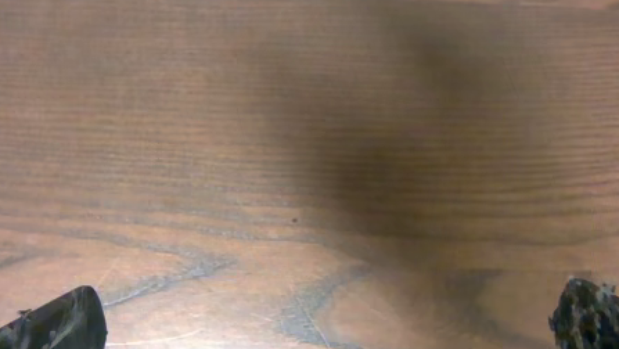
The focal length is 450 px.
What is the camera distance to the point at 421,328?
0.255m

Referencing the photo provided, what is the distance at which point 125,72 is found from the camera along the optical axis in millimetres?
285

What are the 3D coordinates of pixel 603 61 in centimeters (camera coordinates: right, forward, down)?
(19.9, 29.6, -7.7)

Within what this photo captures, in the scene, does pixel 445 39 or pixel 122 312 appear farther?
pixel 445 39

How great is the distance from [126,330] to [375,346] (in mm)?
139

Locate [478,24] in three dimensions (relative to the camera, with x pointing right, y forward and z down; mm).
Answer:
(115, 300, -102)

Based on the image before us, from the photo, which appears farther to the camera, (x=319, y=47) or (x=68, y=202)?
(x=319, y=47)

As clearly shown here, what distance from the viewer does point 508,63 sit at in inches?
11.58

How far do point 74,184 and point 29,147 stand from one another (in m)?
0.037

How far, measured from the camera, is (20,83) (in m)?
0.282

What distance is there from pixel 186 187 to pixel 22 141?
103 millimetres

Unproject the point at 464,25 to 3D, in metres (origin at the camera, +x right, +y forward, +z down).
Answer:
(0.105, 0.300, -0.101)

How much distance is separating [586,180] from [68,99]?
1.077 ft

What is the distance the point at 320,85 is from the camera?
0.942 ft

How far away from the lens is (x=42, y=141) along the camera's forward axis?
274 millimetres

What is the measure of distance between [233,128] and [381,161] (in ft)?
0.308

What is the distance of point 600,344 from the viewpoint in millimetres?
79

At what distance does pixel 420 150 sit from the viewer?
279 mm

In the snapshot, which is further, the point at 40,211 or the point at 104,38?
the point at 104,38

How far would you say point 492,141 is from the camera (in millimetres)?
282
